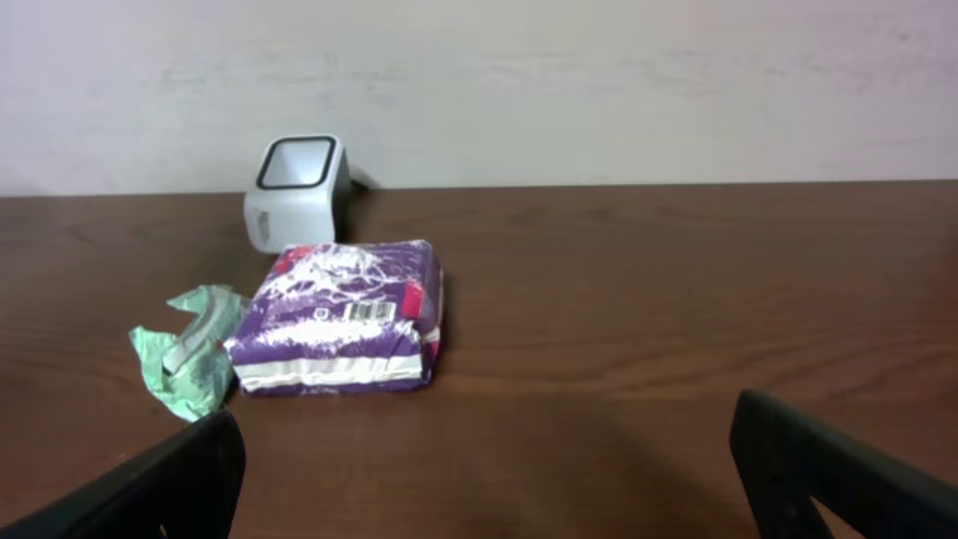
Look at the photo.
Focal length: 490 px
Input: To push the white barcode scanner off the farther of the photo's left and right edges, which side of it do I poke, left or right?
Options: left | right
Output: left
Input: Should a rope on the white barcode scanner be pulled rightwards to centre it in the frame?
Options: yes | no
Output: yes
